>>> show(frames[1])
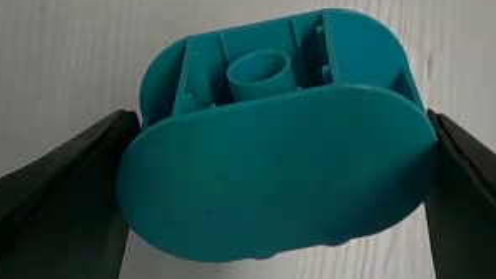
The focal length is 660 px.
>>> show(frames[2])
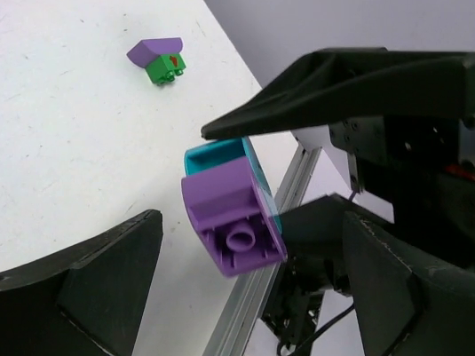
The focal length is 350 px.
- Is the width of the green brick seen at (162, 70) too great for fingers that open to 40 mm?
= No
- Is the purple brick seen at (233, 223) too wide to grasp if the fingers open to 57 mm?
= No
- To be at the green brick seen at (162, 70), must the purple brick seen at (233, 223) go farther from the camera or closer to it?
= farther
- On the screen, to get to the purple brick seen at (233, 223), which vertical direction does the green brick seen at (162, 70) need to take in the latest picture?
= down
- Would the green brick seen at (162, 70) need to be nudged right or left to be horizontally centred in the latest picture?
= right
